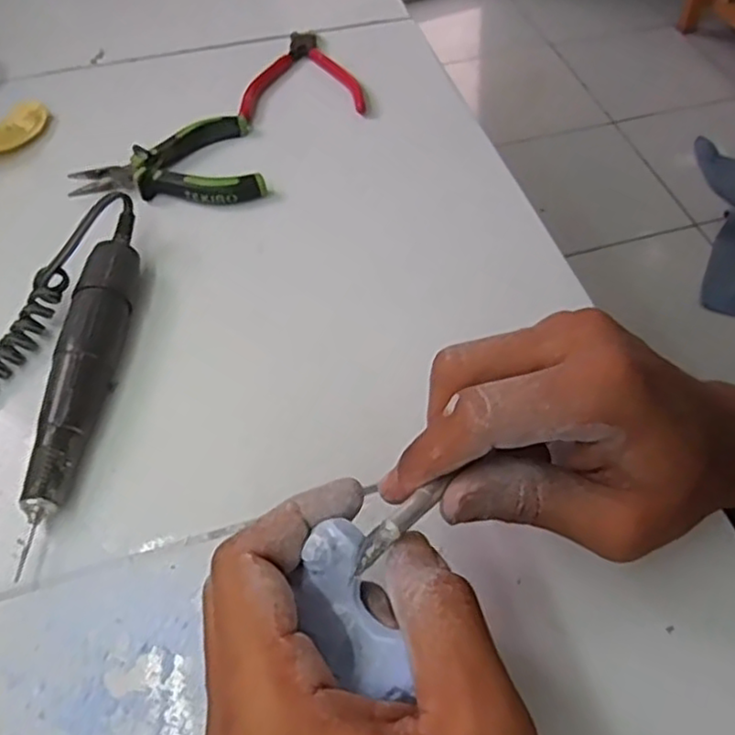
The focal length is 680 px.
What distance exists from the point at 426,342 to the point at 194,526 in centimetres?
14.1

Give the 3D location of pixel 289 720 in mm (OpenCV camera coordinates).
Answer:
(-20, 90, 184)

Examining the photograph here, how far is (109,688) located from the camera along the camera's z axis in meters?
0.273

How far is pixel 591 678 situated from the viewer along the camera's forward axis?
0.261 metres

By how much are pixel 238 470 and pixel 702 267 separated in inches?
49.32

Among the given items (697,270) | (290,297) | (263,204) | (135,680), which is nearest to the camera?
(135,680)

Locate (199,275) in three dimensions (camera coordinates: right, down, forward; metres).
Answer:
(-0.094, -0.052, 0.388)

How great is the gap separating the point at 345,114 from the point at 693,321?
994 mm

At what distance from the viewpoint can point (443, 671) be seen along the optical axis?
0.190 m

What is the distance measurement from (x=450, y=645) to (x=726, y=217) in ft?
4.587

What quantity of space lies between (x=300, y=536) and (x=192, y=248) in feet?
0.748

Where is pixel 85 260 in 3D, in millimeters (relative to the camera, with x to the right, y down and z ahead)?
(-149, -57, 368)

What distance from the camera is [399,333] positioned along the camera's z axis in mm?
360

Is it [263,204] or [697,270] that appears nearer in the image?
[263,204]

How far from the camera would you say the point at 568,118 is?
167.7cm

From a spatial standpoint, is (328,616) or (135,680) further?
(135,680)

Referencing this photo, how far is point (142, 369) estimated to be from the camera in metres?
0.357

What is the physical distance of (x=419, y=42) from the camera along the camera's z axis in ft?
1.703

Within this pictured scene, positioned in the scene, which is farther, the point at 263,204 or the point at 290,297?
the point at 263,204

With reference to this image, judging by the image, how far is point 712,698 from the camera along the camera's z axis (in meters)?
0.255

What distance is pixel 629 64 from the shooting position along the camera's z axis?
5.341ft

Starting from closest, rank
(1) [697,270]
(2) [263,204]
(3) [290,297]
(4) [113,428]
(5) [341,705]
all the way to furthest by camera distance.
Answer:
1. (5) [341,705]
2. (4) [113,428]
3. (3) [290,297]
4. (2) [263,204]
5. (1) [697,270]

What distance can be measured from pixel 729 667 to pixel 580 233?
1209 mm
